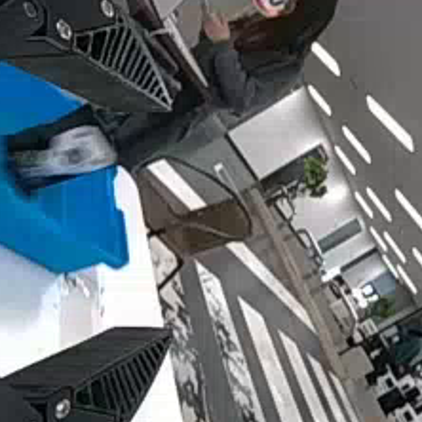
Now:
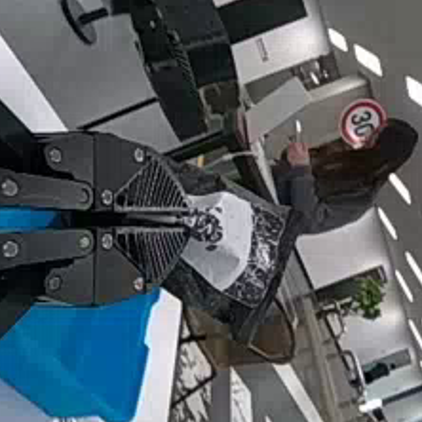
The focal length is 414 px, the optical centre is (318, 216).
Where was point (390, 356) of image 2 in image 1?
[342, 228]
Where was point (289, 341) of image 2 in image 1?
[245, 224]
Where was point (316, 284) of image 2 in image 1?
[260, 174]
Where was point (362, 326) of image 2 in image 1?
[311, 204]
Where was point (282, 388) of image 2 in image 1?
[247, 271]
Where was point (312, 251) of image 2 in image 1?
[250, 142]
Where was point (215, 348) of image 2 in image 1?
[176, 238]
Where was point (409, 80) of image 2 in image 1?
out of view
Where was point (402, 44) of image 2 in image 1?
out of view
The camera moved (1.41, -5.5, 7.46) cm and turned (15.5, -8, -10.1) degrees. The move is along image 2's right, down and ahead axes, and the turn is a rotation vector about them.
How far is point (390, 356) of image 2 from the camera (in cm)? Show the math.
In image 1: (342, 228)
Lens distortion: small
With the camera's turn undone = (342, 228) rotated by (-15.5, 8, 10.1) degrees = (390, 354)
Parallax in y = 354 − 356 = -2 px, too small to triangulate
Depth ≈ 1011.5 cm
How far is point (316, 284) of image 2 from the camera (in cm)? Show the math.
In image 1: (260, 174)
Lens distortion: small
With the camera's turn undone = (260, 174) rotated by (-15.5, 8, 10.1) degrees = (316, 282)
Parallax in y = 282 − 284 = -2 px, too small to triangulate
Depth ≈ 1032.1 cm
